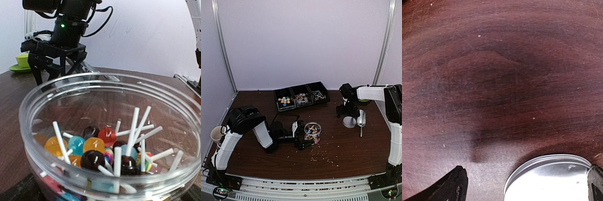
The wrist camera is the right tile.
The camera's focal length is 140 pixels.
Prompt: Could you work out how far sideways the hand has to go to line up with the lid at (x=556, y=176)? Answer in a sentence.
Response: The lateral shift required before the jaws line up with the lid at (x=556, y=176) is 22 millimetres to the right.

